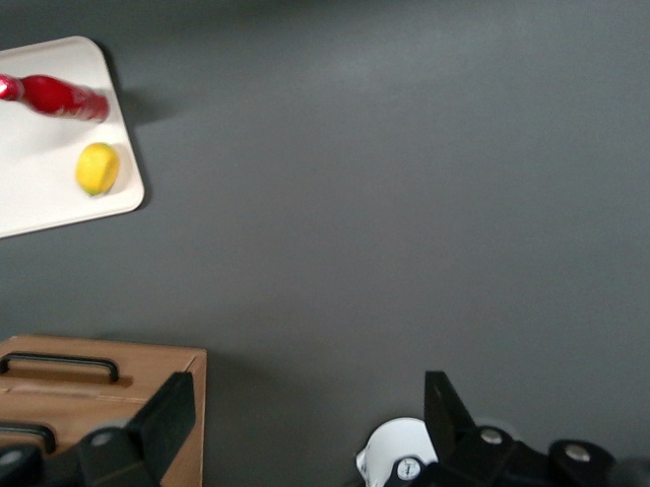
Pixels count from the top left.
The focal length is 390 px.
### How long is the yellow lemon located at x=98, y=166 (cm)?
about 7.6 centimetres

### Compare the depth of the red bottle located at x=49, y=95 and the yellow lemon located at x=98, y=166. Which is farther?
the yellow lemon

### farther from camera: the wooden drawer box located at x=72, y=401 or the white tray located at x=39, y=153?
the white tray

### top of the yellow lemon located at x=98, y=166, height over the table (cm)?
about 6.0 centimetres

